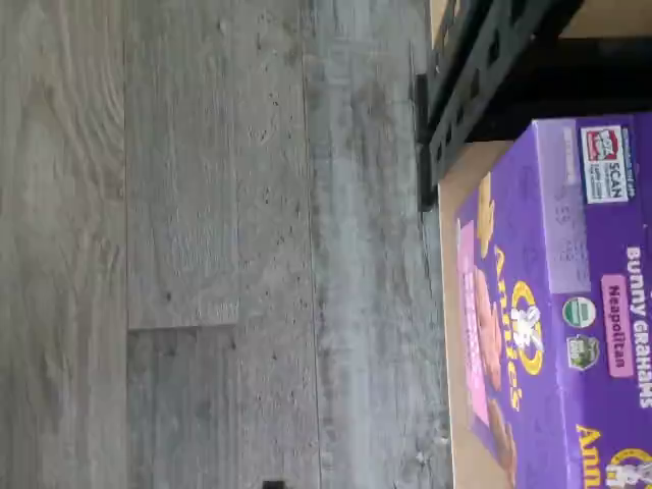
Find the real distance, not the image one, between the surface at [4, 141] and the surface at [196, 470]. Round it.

It comes to 29 cm.

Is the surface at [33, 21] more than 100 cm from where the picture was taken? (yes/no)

No

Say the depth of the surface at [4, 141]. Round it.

Approximately 48 cm.

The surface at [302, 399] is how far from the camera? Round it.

Approximately 46 cm.

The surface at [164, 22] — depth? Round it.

49 cm or so.

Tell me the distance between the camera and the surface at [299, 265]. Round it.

Looks like 47 cm.

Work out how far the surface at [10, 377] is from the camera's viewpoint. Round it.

It's about 47 cm away.

